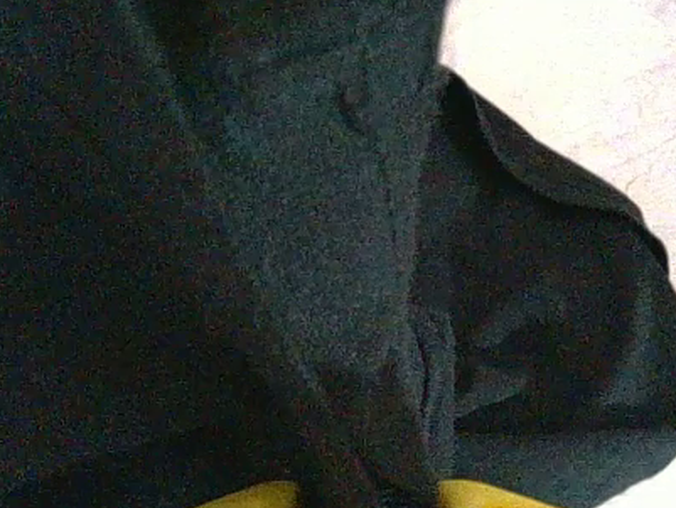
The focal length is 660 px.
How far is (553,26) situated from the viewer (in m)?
0.375

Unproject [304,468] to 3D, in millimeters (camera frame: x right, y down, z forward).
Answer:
(-4, 28, 86)

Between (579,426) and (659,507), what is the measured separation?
7.6cm

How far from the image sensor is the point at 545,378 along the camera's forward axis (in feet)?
0.777

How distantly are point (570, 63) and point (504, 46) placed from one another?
39 mm

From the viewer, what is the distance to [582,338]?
0.248 meters

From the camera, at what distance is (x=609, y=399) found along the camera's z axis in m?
0.234

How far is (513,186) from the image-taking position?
0.289 metres

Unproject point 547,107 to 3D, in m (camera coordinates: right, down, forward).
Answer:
(0.111, -0.078, 0.347)

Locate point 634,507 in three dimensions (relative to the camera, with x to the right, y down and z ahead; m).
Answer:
(0.119, 0.102, 0.259)

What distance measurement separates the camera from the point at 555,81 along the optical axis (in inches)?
13.99

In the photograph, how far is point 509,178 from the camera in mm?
289

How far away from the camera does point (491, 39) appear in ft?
1.189

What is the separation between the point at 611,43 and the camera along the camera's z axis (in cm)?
37.6
